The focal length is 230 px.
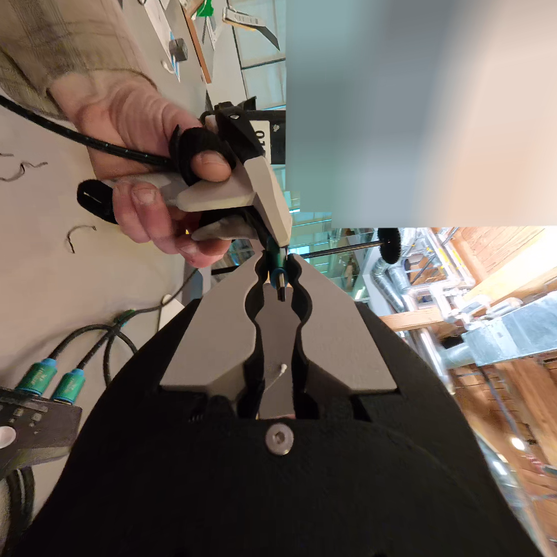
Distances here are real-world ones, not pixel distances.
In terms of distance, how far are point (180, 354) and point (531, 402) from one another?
355.0cm

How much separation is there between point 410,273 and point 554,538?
3436mm

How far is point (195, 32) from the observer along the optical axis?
1328 mm

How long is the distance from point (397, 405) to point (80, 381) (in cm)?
29.6

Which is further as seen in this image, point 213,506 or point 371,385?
point 371,385

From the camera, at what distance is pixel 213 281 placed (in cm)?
289.4

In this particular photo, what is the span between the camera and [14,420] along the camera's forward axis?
17.9 centimetres

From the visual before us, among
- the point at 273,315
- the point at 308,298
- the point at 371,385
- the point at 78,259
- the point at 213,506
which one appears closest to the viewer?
the point at 213,506

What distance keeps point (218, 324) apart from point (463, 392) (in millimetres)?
4598

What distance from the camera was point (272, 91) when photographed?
4580mm

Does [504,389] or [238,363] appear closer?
[238,363]

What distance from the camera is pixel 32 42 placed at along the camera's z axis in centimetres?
14.8

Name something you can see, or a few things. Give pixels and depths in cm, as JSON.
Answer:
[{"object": "black switch", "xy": [33, 422], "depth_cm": 18.6}]

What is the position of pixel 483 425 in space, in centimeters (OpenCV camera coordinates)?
(279.2, 200.5, 318.3)

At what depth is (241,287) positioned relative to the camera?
102 mm

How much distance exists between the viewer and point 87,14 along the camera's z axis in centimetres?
15.5

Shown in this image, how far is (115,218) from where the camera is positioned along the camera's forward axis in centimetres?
16.3

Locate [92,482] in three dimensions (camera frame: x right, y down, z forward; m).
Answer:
(-0.037, 0.040, 0.046)
